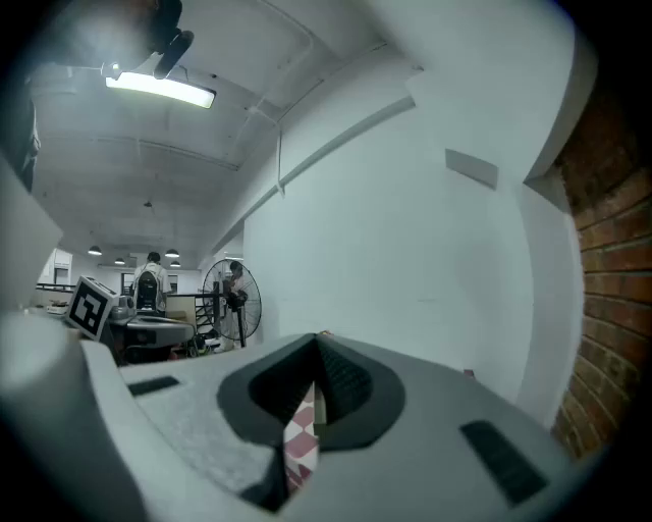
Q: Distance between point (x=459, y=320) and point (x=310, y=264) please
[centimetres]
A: 89.3 centimetres
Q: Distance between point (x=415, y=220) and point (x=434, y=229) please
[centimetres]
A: 9.6 centimetres
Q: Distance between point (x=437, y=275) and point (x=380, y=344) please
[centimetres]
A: 42.7 centimetres
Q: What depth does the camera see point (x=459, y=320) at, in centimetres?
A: 47.7 centimetres
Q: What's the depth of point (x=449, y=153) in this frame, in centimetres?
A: 43.2 centimetres
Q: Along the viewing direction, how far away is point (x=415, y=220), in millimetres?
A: 631 millimetres
